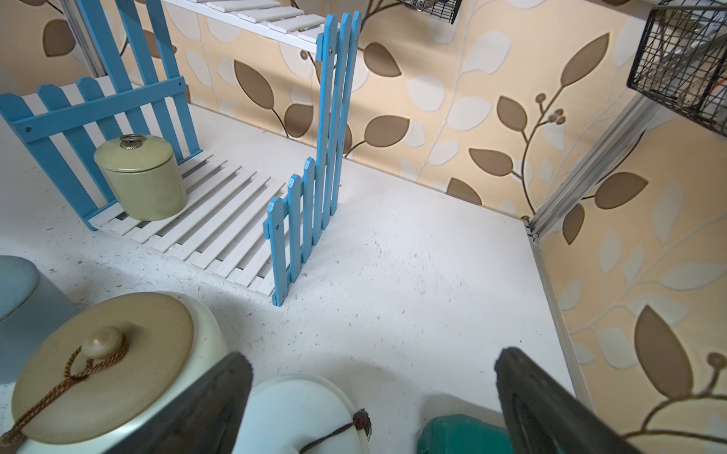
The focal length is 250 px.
Operator: How far forward along the tool axis does the yellow-green tea canister sit relative to the gripper's fingertips, in inches?
Robot: about 10 in
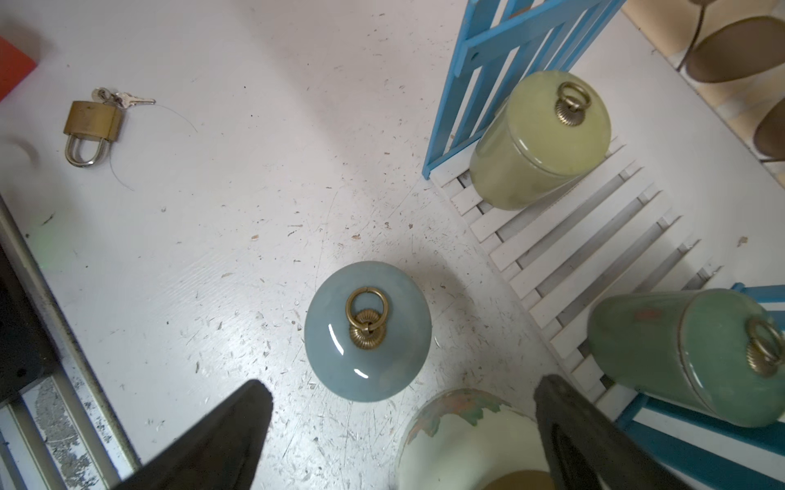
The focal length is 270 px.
Operator: How far forward along the tool axis does the yellow-green canister seen at <539, 139> sit relative to the gripper's fingertips, in inches?
Robot: about 5 in
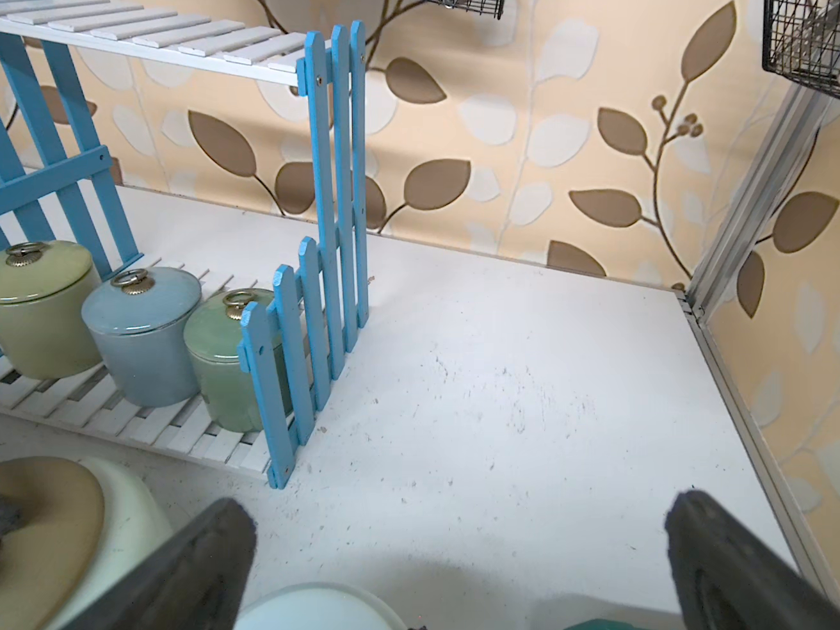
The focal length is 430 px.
Operator: How far forward along the tool axis does the yellow-green canister sit relative to the gripper's fingertips, in inches?
Robot: about 9 in
